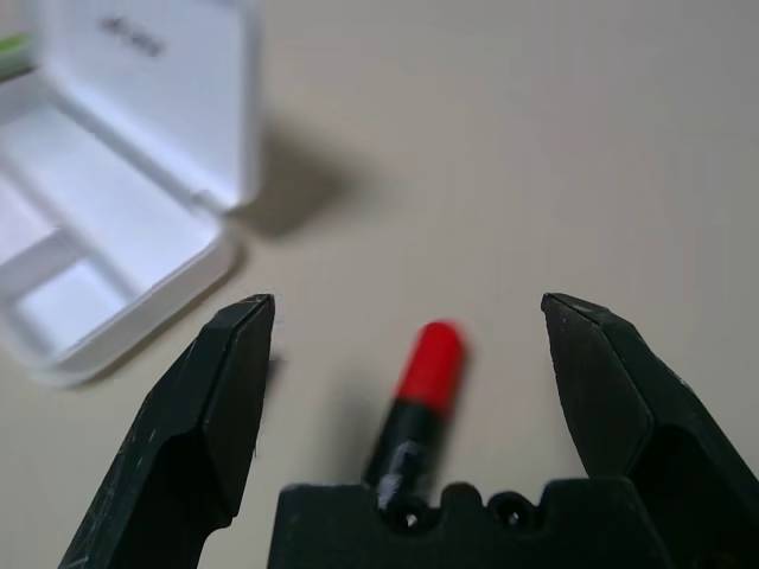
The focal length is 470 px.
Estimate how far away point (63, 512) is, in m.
0.140
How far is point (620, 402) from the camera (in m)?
0.085
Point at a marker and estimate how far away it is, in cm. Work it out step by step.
Pixel: (425, 396)
Opposite edges: (391, 406), (444, 427)
Apparent span = √((444 − 391)² + (427 − 406)²) = 57 px
Real span ≈ 1.7 cm
Distance from the camera = focal length × real span ÷ apparent span = 470 × 1.7 ÷ 57 = 14.0 cm
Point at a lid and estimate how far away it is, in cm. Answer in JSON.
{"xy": [157, 71], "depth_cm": 20.3}
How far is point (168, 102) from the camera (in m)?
0.205
